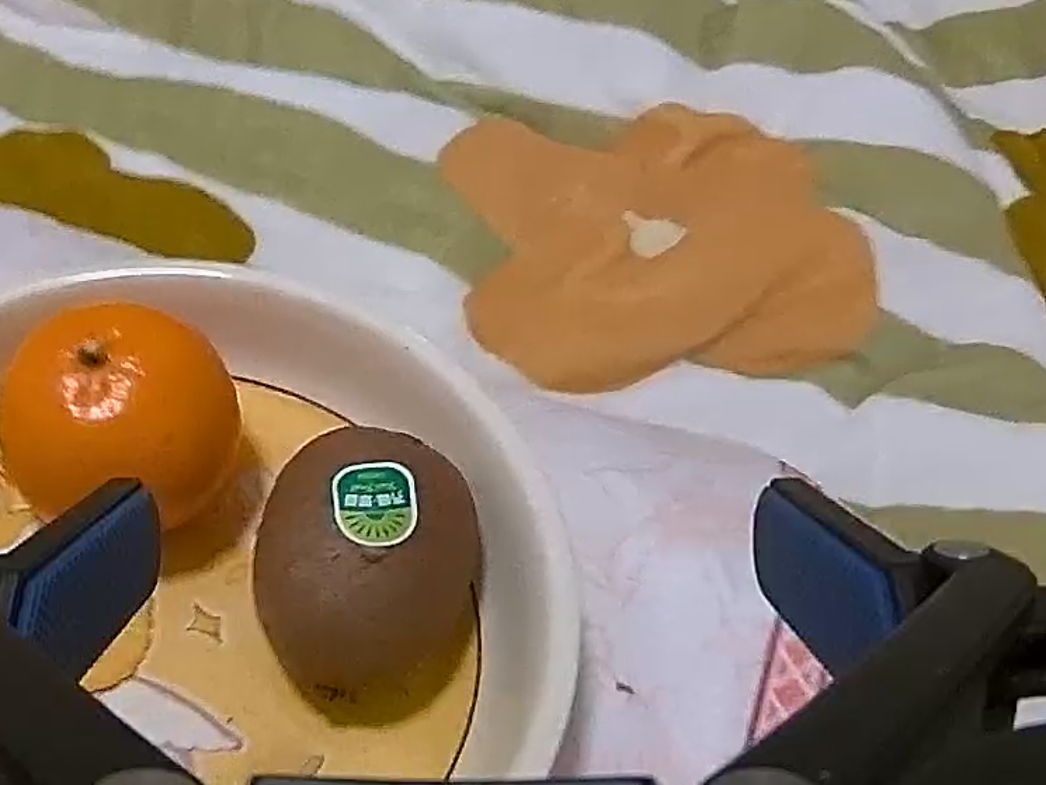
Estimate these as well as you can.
Reading the photo row by row from the top, which of the orange at (110, 391) or the kiwi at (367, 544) would you reach first?

the orange

Would sliding the orange at (110, 391) a little rightward in the image bring it nearer to the kiwi?

yes

Suppose something hits the kiwi on the side opposite the orange at (110, 391). Does the kiwi move left or right in the image?

left

